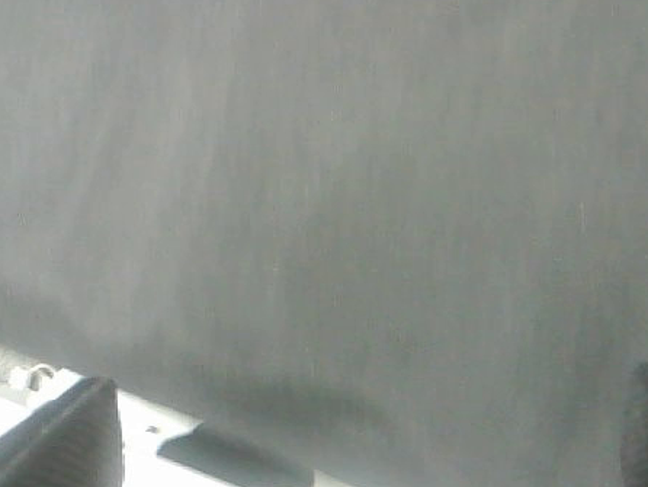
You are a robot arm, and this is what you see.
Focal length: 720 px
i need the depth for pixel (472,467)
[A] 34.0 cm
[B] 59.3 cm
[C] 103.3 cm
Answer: A
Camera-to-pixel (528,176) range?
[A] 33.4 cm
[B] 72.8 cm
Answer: A
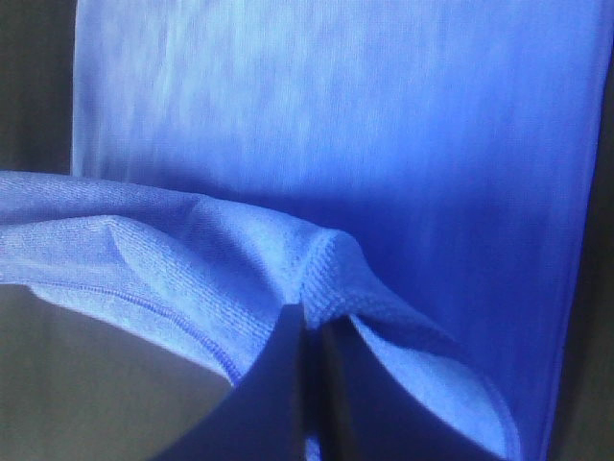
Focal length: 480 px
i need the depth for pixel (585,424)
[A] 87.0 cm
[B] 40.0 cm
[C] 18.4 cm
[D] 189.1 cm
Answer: C
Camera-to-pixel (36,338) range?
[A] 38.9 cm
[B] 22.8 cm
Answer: A
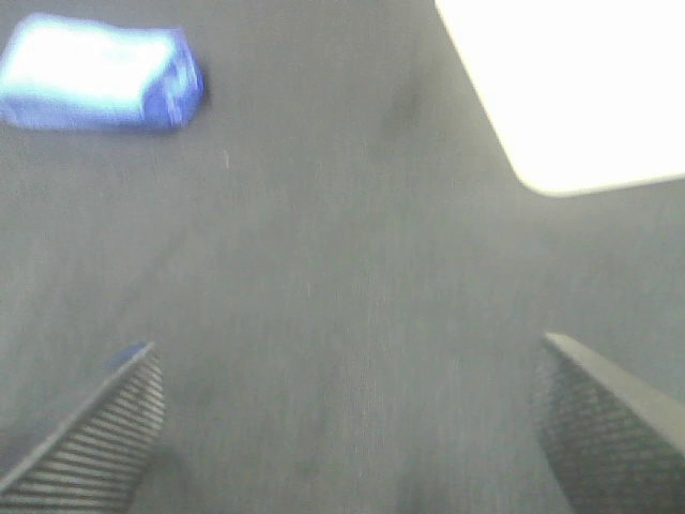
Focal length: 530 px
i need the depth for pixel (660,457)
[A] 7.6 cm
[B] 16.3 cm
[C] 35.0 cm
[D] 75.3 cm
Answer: A
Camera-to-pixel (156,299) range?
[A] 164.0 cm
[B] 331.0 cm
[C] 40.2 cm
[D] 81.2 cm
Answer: C
